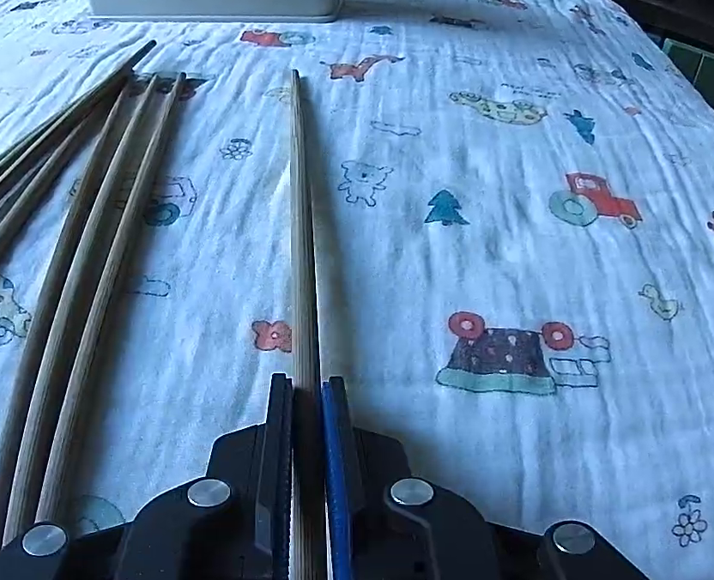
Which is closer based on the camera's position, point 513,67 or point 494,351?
point 494,351

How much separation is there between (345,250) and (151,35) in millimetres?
225

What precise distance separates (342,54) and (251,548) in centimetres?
26.7

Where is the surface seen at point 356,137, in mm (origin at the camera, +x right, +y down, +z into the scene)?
(0, -65, 219)

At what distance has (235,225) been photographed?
179 millimetres

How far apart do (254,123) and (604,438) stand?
185 mm

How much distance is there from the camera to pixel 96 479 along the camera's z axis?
11.5cm

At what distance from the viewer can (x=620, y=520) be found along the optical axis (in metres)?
0.12

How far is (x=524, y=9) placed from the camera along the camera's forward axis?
1.250 feet

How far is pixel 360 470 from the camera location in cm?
9.2

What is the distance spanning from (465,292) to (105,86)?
197 mm

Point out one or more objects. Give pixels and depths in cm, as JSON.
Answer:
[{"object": "single chopstick", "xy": [299, 226], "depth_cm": 17.1}, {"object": "desk", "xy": [530, 91], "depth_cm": 26.7}]

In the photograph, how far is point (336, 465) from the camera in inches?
3.70

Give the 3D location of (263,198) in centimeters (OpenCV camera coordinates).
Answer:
(-3.4, -3.3, 18.9)

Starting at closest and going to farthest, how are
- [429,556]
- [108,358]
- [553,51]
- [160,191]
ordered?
[429,556], [108,358], [160,191], [553,51]

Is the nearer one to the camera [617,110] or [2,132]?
[2,132]

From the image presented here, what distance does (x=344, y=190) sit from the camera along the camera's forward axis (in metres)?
0.20

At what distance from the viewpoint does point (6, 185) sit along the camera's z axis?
18.0cm
